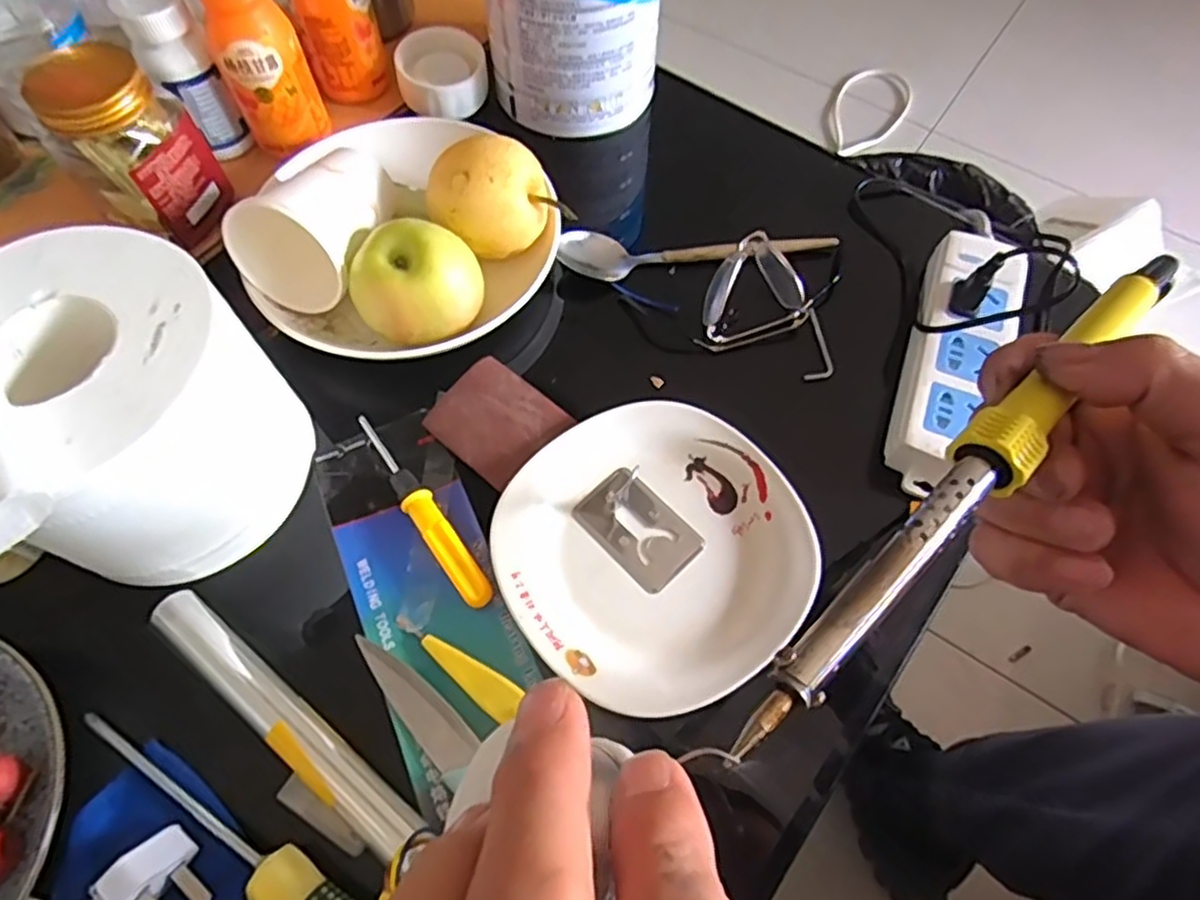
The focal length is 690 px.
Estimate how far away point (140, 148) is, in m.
0.40
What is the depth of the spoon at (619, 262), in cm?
47.7
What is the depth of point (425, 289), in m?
0.39
